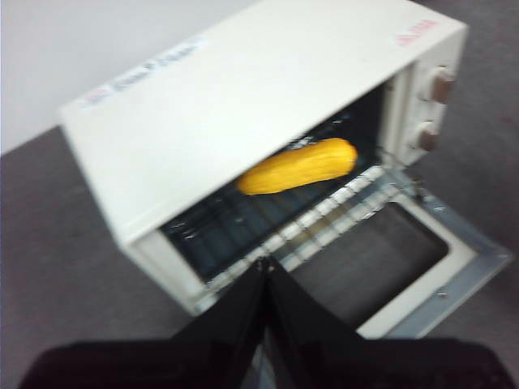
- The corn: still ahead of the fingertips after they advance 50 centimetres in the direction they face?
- no
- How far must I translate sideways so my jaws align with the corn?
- right by 3.3 centimetres
